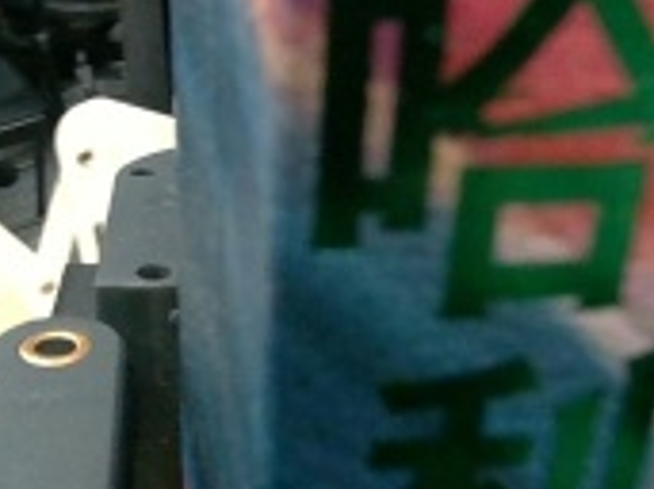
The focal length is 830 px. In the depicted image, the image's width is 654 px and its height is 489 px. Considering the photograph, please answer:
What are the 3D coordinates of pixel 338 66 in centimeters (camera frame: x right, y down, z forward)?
(0.0, -0.8, 3.6)

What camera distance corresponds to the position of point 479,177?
0.040 meters

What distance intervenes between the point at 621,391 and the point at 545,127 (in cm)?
1.6

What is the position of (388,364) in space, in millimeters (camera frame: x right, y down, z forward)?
(3, 6, 44)

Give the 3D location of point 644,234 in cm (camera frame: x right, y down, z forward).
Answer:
(1.5, 0.0, 4.2)

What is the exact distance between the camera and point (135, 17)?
1.403 m

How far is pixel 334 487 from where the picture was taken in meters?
0.047

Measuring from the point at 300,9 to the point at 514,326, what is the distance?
0.020 metres

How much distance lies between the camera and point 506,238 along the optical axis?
0.041m

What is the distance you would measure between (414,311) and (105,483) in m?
0.029

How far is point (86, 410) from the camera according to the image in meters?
0.066

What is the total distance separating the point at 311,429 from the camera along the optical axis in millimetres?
45

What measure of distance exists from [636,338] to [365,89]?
0.79 inches

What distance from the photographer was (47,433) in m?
0.062

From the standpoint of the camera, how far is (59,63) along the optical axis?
1948 mm

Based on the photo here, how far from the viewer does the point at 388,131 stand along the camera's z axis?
38 millimetres
